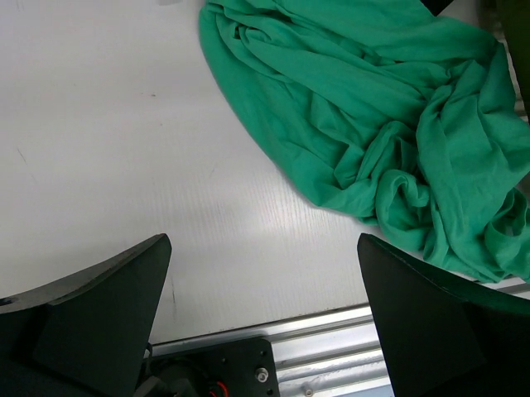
From where the picture was taken, the green fabric at (378, 101) is about 0.337 meters away.
The side of the gripper that the green fabric at (378, 101) is on is the right.
